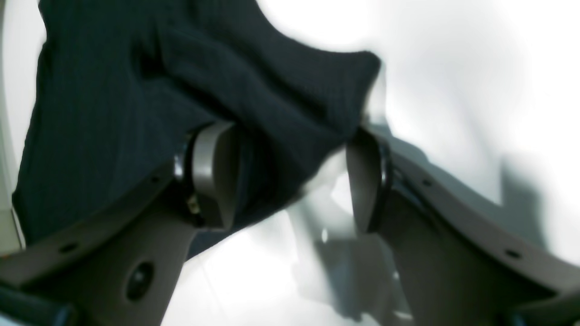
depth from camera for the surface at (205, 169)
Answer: 81 mm
